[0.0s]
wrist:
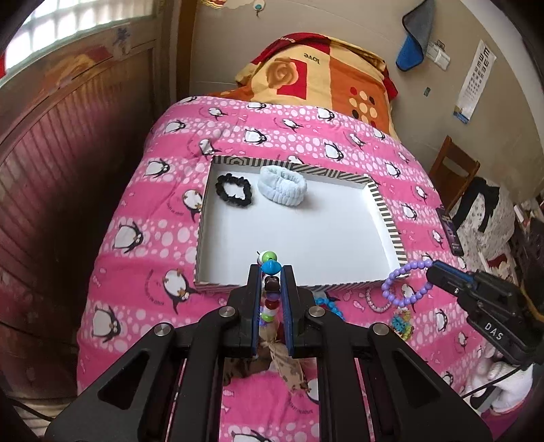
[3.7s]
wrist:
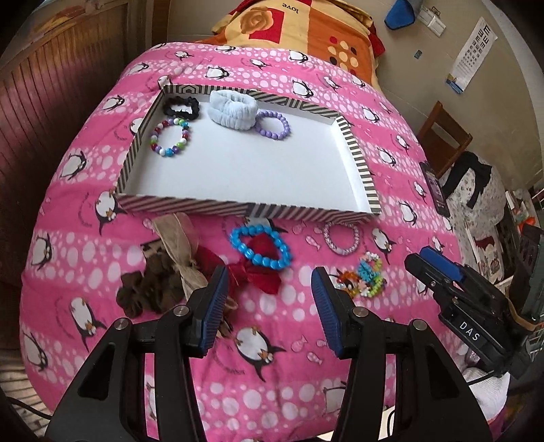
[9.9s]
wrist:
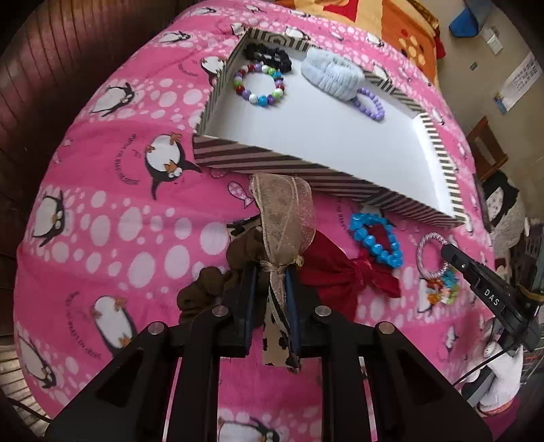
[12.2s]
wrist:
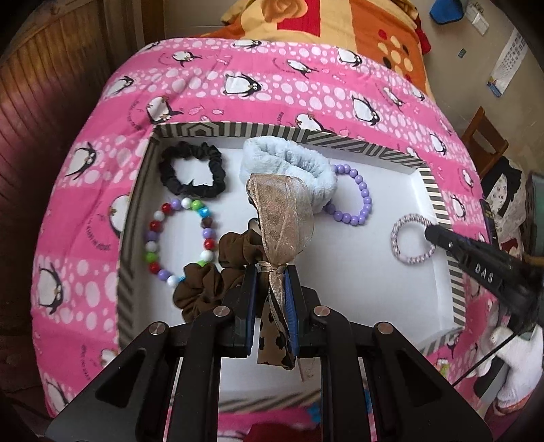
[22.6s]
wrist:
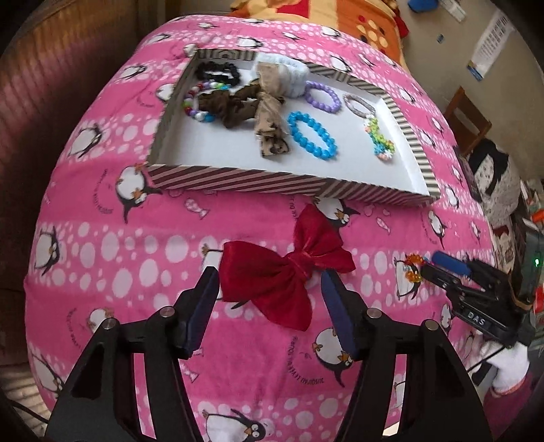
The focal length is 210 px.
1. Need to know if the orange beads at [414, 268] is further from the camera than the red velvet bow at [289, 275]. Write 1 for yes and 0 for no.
1
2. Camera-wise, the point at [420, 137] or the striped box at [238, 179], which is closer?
striped box at [238, 179]
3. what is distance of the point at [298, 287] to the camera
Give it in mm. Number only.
148
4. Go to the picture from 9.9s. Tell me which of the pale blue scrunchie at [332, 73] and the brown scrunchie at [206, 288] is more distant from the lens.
pale blue scrunchie
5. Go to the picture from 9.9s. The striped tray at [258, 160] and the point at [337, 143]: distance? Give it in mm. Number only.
109
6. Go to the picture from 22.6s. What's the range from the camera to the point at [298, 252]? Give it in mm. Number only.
160
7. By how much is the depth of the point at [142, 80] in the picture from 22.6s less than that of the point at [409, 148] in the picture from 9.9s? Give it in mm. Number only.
46
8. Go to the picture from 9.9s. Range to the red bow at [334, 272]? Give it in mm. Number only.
141
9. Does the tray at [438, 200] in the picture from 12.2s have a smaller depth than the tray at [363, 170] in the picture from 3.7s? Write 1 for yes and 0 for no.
1
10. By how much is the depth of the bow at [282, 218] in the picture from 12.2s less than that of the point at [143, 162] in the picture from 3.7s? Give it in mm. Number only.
122
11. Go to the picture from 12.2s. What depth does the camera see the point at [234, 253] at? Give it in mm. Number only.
125
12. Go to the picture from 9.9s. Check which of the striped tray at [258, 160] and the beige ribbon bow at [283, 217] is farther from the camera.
striped tray
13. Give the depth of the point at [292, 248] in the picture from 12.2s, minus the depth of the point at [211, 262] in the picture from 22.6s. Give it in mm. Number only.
-49
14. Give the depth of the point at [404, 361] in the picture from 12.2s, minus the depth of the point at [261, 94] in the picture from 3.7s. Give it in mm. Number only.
-263
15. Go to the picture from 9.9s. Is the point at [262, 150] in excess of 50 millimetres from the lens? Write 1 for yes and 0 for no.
1
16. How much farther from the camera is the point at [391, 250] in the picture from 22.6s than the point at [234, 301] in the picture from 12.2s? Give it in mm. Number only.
117
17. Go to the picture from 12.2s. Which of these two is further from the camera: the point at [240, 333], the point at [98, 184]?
point at [98, 184]
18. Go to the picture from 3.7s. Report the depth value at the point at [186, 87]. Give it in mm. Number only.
276
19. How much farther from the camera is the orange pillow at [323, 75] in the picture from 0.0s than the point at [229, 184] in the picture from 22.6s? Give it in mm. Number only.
367
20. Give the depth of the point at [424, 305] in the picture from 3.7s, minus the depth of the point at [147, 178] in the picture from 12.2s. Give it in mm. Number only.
112
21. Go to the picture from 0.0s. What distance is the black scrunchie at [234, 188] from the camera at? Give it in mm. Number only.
351
